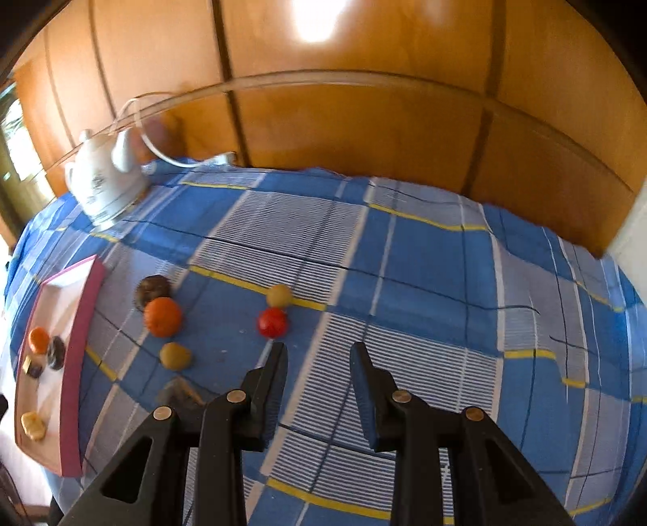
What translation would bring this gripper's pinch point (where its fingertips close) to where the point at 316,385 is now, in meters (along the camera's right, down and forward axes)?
(-0.003, 0.044, 0.055)

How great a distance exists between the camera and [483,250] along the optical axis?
0.792 feet

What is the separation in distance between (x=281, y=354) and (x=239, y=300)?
0.142 meters

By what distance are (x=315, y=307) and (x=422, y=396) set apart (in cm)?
12.2

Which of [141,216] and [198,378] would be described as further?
[141,216]

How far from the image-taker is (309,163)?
381 mm

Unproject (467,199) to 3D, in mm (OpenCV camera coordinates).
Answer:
(223, -124, 308)

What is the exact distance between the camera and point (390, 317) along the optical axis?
0.705 ft

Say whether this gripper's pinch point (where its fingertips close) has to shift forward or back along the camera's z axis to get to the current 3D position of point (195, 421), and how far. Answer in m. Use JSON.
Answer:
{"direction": "back", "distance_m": 0.064}

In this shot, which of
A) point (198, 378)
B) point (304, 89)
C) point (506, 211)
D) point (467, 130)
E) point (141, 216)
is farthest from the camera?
point (141, 216)

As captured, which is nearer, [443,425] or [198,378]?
[443,425]

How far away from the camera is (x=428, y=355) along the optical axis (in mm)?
191

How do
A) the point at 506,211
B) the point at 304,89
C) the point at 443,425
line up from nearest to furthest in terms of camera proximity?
1. the point at 443,425
2. the point at 304,89
3. the point at 506,211

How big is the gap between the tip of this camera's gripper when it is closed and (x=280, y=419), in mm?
84

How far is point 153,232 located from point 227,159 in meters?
0.188

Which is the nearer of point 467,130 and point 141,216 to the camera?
point 467,130

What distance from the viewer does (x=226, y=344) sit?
0.209m

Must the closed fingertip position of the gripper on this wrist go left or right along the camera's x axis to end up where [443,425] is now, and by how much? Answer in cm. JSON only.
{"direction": "right", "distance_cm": 3.9}

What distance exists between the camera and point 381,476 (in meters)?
0.136

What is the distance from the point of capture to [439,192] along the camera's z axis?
32.1cm

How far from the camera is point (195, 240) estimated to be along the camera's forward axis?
0.289 m

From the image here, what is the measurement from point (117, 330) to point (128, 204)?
0.887ft

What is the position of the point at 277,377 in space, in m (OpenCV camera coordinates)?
(-0.017, 0.038, 0.095)

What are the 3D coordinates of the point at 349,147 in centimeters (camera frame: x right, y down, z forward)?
(4.8, -20.6, 33.9)

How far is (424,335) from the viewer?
202 millimetres

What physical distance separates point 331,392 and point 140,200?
0.471 meters

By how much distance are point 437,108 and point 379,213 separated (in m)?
0.176
